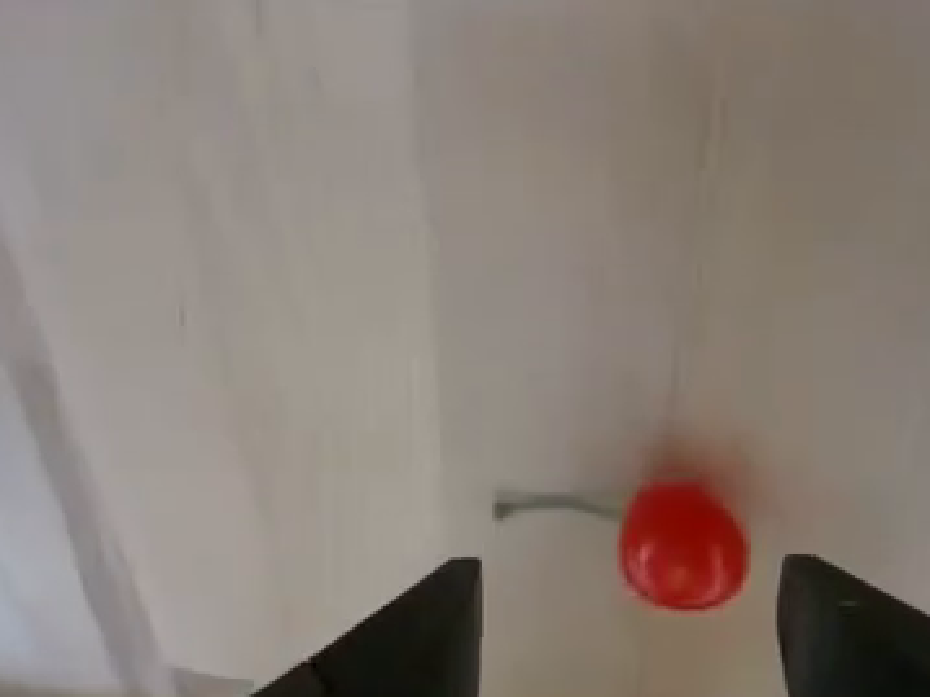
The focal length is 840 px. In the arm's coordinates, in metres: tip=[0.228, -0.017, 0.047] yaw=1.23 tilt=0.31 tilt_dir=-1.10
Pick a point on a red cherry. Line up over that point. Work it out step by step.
Red cherry: at (682, 532)
Where the gripper would land: (651, 397)
Offset right in the image ~ 0.008 m
Offset up in the image ~ -0.020 m
Image right, in the arm's axes = (cos(yaw), sin(yaw)) = (cos(1.23), sin(1.23)) = (0.334, 0.942)
Image up, in the arm's axes = (-sin(yaw), cos(yaw)) = (-0.942, 0.334)
Move = offset right * image right + offset up * image up = 0.008 * (0.334, 0.942) + (-0.020) * (-0.942, 0.334) = (0.022, 0.001) m
New position = tip + move = (0.228, -0.017) + (0.022, 0.001) = (0.250, -0.016) m
Length of the move = sqrt(0.022**2 + 0.001**2) = 0.022 m
Already lined up (within 0.02 m)? 0.022 >= 0.02, so no
